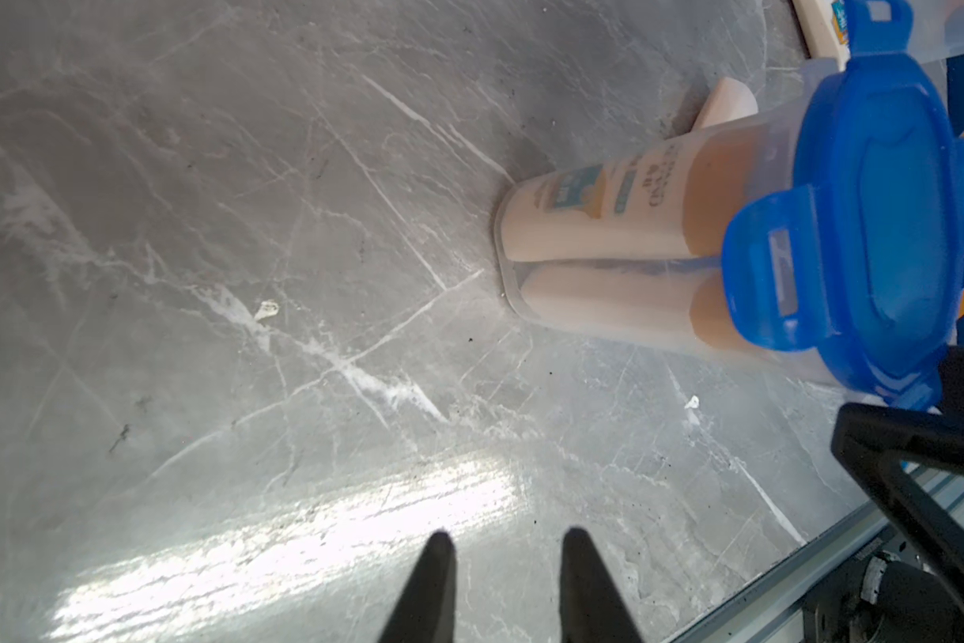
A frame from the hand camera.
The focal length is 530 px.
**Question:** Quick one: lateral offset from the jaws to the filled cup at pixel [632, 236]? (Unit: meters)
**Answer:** About 0.040 meters right.

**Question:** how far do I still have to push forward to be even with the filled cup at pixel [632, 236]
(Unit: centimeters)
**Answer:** 9.8 centimeters ahead.

